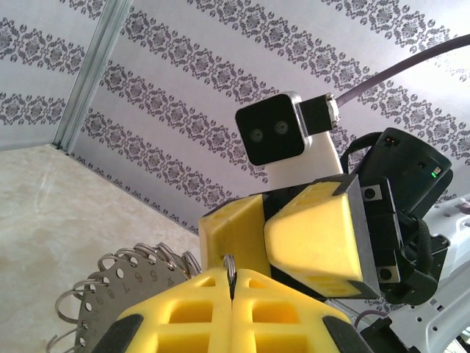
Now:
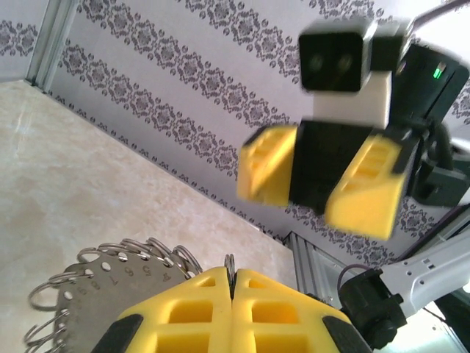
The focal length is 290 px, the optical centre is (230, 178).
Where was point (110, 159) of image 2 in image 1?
[122, 212]
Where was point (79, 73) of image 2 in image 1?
[99, 136]
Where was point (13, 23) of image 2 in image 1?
[46, 98]
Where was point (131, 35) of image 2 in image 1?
[144, 101]
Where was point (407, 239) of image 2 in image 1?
hidden
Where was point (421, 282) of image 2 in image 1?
[434, 329]
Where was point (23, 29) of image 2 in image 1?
[53, 102]
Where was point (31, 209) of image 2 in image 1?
[45, 259]
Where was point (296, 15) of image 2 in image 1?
[290, 76]
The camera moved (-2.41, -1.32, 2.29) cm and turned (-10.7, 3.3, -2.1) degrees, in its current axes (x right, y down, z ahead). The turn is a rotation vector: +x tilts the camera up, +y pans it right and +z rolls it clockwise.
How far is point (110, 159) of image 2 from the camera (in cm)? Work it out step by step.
Match in image 1: (122, 212)
Lens distortion: small
Corrected for the turn = (122, 212) rotated by (10.7, -3.3, 2.1) degrees = (103, 153)
Shift in x = 103 - 110 = -7 px, too small to triangulate
Depth ≈ 56.1 cm
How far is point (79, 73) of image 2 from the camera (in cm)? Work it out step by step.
Match in image 1: (99, 136)
Lens distortion: small
Corrected for the turn = (99, 136) rotated by (10.7, -3.3, 2.1) degrees = (74, 71)
Shift in x = 74 - 79 = -5 px, too small to triangulate
Depth ≈ 67.7 cm
